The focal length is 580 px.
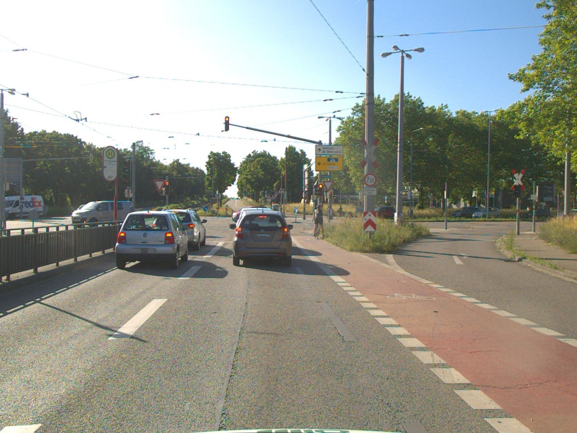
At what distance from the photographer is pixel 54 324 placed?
769 centimetres

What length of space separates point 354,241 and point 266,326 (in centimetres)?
1591

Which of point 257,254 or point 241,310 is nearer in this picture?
point 241,310

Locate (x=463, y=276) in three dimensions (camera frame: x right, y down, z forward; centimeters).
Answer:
(439, 144, 1476)

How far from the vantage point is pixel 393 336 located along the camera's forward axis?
24.1 ft

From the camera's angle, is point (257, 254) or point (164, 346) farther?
point (257, 254)

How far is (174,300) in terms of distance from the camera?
32.2 feet

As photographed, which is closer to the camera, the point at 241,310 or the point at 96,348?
the point at 96,348

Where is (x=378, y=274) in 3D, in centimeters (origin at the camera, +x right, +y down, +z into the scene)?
(225, 138, 1466)

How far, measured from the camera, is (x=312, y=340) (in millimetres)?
7022

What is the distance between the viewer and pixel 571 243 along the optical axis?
21426 mm

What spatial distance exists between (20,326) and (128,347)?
2016 millimetres

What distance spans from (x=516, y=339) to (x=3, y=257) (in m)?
9.08

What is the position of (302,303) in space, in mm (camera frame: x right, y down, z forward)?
(226, 1403, 9917)

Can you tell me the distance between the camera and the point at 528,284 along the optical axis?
13239 millimetres

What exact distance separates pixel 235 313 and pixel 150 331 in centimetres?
170

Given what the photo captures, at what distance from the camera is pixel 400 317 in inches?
342

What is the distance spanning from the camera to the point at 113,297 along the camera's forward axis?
1020cm

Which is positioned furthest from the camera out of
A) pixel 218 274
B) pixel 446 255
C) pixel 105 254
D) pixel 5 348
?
pixel 446 255

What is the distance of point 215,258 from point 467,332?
11.5 metres

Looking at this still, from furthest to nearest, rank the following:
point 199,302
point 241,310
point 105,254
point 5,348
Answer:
1. point 105,254
2. point 199,302
3. point 241,310
4. point 5,348

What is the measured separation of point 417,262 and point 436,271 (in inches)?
111

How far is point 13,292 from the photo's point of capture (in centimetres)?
1043
